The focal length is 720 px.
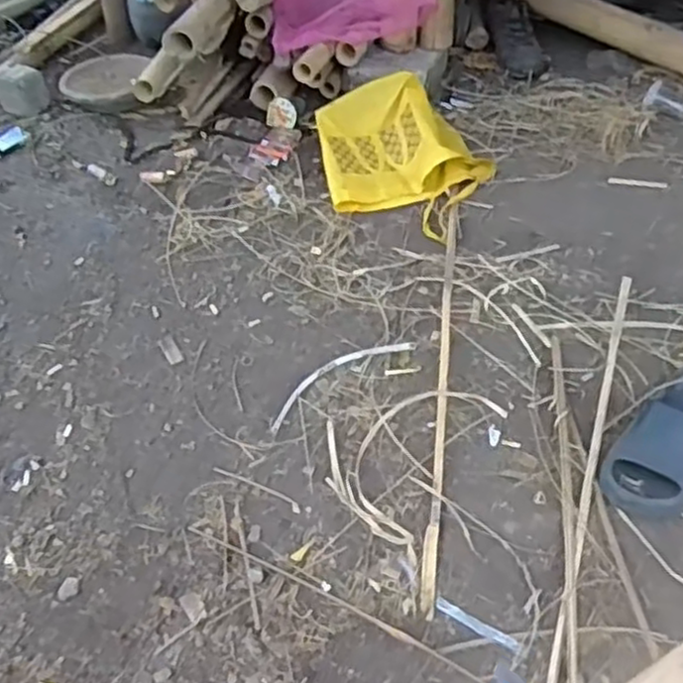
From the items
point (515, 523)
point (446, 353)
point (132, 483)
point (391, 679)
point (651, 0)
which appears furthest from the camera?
point (651, 0)

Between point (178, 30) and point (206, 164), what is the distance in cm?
27.5

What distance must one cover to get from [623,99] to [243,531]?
1.282m

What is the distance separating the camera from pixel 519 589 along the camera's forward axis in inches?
36.52

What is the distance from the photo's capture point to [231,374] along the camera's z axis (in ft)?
4.001

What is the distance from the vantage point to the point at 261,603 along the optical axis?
939 millimetres

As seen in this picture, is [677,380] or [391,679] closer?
[391,679]

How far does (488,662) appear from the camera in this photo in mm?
882

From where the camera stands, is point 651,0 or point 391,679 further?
point 651,0

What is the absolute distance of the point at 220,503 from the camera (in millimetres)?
1040

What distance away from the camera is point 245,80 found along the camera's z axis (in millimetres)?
1810

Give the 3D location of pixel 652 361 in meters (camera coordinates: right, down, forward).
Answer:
(0.495, 0.033, 1.148)

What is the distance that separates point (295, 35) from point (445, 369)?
3.104 ft

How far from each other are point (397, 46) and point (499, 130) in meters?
0.315

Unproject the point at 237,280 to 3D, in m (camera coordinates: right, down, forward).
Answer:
(-0.196, -0.114, 1.375)

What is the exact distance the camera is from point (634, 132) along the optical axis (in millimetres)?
1568

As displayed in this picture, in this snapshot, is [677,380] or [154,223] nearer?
[677,380]

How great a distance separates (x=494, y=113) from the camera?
5.581 feet

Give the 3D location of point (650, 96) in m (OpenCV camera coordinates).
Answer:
(0.693, -0.546, 1.636)

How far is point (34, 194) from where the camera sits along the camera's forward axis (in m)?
1.583

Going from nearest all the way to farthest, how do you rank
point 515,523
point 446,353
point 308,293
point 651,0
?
1. point 515,523
2. point 446,353
3. point 308,293
4. point 651,0

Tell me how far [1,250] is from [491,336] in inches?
38.13

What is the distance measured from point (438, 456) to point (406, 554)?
159 millimetres
